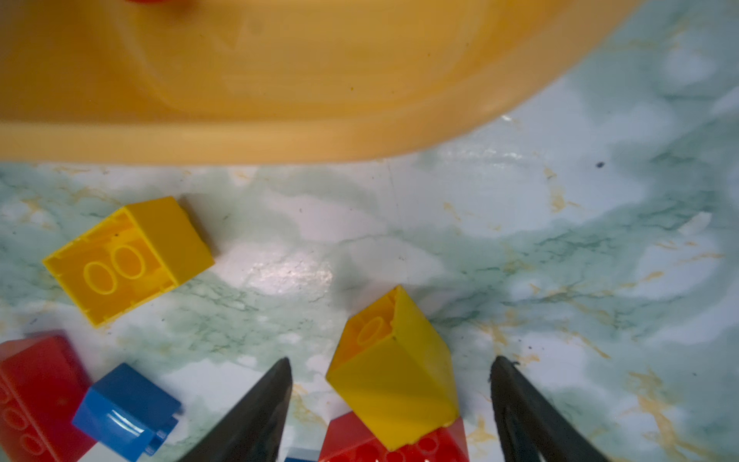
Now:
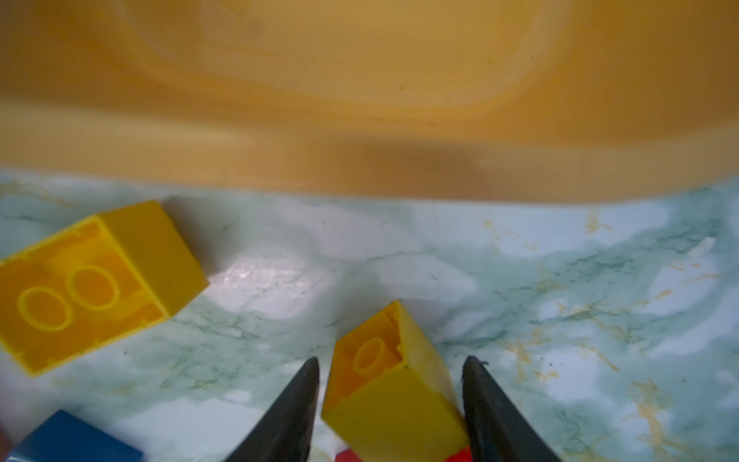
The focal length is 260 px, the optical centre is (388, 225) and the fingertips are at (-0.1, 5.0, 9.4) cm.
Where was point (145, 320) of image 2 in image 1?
[162, 286]
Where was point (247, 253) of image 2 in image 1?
[243, 238]
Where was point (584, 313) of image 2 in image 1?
[560, 295]
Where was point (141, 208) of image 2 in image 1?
[161, 201]
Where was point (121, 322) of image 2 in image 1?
[147, 288]
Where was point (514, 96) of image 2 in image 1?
[450, 82]
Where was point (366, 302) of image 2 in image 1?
[343, 281]
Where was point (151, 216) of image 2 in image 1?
[168, 208]
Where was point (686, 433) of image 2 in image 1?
[706, 436]
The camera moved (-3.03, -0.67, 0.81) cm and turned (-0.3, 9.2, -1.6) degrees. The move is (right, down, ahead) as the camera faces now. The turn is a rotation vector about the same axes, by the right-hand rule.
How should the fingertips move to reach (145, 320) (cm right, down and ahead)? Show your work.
In image 1: (162, 286)
Lens distortion: small
Corrected for the turn = (162, 286) rotated by (0.3, -9.2, 1.6) degrees = (74, 287)
Parallax in x = 74 - 145 = -71 px
Pixels from centre = 74 - 388 = -314 px
Depth = (focal length * move right - pixels from centre * move ahead) / parallax = (260 * (-3.03) - (-314) * 0.81) / (-71) = (-787.8 - (-254.34)) / (-71) = -533.46 / (-71) = 7.5 cm
Right of the camera ~ -7.1 cm
Down from the camera ~ 2.6 cm
Offset = (right, down, depth) - fingertips = (-7.1, 2.6, 7.5) - (-0.1, 5.0, 9.4) = (-7.0, -2.4, -1.9) cm
Between the fingers? no
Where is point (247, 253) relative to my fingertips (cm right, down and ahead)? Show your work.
In image 1: (243, 238)
Lens distortion: small
Corrected for the turn = (243, 238) rotated by (0.3, -9.2, 1.6) degrees = (182, 233)
Parallax in x = 182 - 247 = -65 px
Pixels from centre = 182 - 388 = -206 px
Depth = (focal length * move right - pixels from centre * move ahead) / parallax = (260 * (-3.03) - (-206) * 0.81) / (-65) = (-787.8 - (-166.86)) / (-65) = -620.94 / (-65) = 9.6 cm
Right of the camera = (x - centre x) * depth / focal length = (247 - 388) * 9.6 / 260 = -5.2 cm
Down from the camera = (y - centre y) * depth / focal length = (253 - 225) * 9.6 / 260 = 1.0 cm
Offset = (right, down, depth) - fingertips = (-5.2, 1.0, 9.6) - (-0.1, 5.0, 9.4) = (-5.1, -4.0, 0.2) cm
Between the fingers? no
